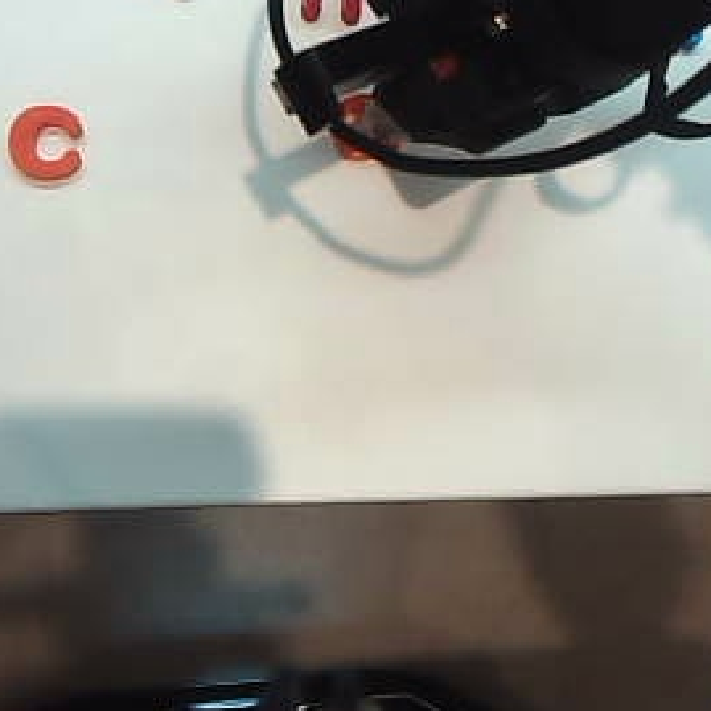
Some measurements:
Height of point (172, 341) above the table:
0 mm
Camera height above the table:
381 mm
